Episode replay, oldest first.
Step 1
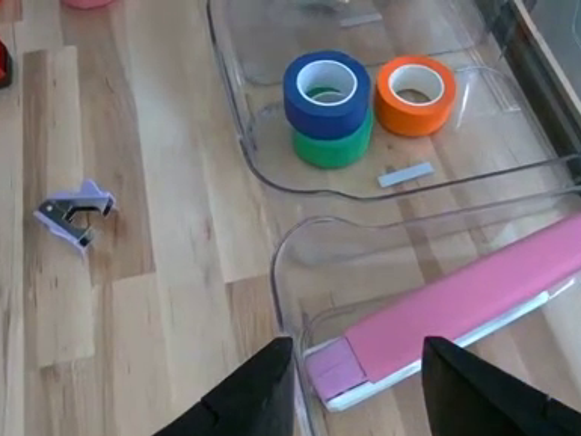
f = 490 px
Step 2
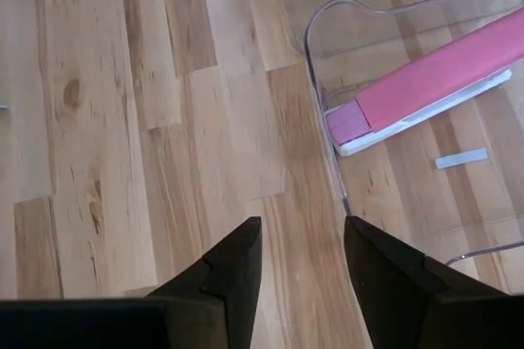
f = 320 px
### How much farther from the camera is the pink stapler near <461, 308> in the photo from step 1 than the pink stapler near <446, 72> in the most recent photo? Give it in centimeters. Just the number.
4.1

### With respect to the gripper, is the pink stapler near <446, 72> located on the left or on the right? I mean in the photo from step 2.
right

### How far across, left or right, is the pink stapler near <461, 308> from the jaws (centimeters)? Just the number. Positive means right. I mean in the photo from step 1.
6.4

